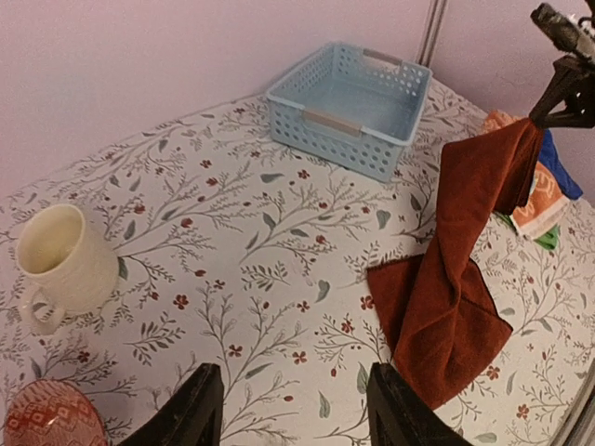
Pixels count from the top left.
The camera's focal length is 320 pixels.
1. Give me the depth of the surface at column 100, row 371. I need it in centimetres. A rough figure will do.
26 cm
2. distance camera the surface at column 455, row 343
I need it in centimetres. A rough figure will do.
28 cm
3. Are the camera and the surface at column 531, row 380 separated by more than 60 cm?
no
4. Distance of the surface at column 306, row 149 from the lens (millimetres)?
457 mm
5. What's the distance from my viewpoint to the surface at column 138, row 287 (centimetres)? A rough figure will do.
32 cm
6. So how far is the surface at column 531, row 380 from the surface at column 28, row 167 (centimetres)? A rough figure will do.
77 cm
